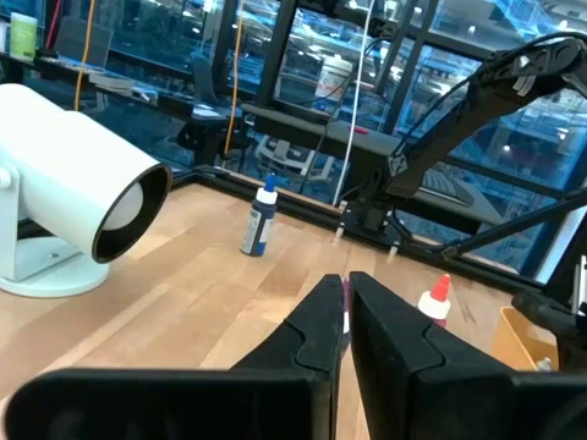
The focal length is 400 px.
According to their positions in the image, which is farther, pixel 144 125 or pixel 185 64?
pixel 185 64

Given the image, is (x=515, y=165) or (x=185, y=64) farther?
(x=185, y=64)

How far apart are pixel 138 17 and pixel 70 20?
1.473 feet

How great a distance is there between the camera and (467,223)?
3.466ft

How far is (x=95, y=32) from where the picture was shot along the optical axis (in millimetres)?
2671

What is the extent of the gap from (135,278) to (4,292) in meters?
0.116

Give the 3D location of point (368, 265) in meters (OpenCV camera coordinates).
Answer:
(0.126, 0.076, 0.654)

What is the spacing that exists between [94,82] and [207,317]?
6.096 ft

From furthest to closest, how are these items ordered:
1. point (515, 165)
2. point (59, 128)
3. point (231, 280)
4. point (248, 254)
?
point (515, 165), point (248, 254), point (231, 280), point (59, 128)

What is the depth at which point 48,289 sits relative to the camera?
0.364 meters

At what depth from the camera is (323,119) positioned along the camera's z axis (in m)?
1.289

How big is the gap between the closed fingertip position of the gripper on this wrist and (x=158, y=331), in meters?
0.303

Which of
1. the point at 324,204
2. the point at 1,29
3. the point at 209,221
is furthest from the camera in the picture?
the point at 1,29

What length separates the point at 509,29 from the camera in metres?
2.414

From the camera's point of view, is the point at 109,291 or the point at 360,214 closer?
the point at 109,291

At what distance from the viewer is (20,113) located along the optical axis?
343 millimetres

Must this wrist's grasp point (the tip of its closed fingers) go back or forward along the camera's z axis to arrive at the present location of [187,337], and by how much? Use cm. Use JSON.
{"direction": "forward", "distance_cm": 25.9}

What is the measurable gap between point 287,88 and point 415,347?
64.44 inches

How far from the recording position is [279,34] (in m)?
1.186

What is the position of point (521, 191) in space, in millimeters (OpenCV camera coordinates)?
(1550, -195, 2620)

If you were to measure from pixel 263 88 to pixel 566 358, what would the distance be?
109.9cm

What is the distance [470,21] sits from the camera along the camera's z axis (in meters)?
2.428

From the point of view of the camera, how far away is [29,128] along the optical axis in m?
0.334

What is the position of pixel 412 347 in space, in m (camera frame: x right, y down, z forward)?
(0.020, 0.021, 0.064)

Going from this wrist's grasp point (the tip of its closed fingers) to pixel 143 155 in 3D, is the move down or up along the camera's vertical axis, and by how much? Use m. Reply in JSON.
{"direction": "up", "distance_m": 0.078}

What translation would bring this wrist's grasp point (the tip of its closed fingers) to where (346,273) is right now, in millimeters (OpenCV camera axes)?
(68, 61, 494)

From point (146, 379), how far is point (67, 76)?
231.3 centimetres
